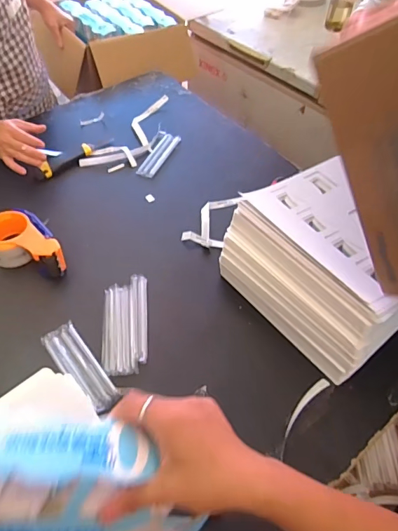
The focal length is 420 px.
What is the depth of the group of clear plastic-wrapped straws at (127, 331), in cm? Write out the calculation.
Opposite edges: (131, 276), (131, 374)
Actual size ≈ 16.1 cm
Size in the image = 374 - 276 = 98 px
Distance from the camera = focal length × actual size / size in the image = 420 × 16.1 / 98 = 69.0 cm
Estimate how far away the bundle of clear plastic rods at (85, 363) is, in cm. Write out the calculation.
Opposite edges: (53, 330), (110, 410)
Actual size ≈ 15.1 cm
Size in the image = √((110 - 53)² + (410 - 330)²) = 98 px
Distance from the camera = focal length × actual size / size in the image = 420 × 15.1 / 98 = 64.7 cm
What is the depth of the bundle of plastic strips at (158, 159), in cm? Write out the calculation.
Opposite edges: (173, 136), (142, 177)
Actual size ≈ 11.6 cm
Size in the image = √((173 - 142)² + (177 - 136)²) = 51 px
Distance from the camera = focal length × actual size / size in the image = 420 × 11.6 / 51 = 95.5 cm
